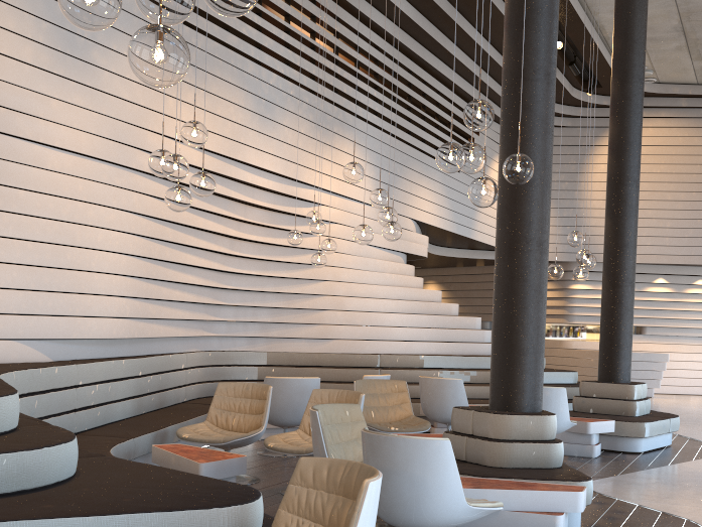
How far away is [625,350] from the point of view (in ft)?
32.8

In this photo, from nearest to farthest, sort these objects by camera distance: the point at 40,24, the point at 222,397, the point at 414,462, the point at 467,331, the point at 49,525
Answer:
the point at 49,525
the point at 414,462
the point at 40,24
the point at 222,397
the point at 467,331

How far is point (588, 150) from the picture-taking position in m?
18.0

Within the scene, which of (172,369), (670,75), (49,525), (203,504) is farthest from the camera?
(670,75)

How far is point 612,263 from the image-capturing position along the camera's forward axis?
1008 cm

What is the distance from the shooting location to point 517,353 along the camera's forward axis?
6010mm

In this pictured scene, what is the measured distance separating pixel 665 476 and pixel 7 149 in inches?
237

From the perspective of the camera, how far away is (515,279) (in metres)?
6.06

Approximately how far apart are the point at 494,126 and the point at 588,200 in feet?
8.48

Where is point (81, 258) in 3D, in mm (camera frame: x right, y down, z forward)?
(-2108, -27, 7153)

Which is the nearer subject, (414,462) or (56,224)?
(414,462)

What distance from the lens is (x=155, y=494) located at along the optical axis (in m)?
3.61

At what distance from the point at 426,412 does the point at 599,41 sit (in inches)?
330

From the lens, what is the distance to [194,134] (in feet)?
18.5

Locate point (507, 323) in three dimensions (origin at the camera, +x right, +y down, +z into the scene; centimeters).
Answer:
(107, 41, 606)

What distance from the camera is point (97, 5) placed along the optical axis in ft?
8.32

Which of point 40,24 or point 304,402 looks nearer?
point 40,24

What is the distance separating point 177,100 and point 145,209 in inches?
42.2

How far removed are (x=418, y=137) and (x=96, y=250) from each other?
7226mm

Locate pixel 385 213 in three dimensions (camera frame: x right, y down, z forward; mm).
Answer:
(281, -401, 7269)

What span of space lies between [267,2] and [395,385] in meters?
4.44

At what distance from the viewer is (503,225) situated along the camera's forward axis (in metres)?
6.15

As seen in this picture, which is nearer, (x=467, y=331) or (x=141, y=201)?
(x=141, y=201)
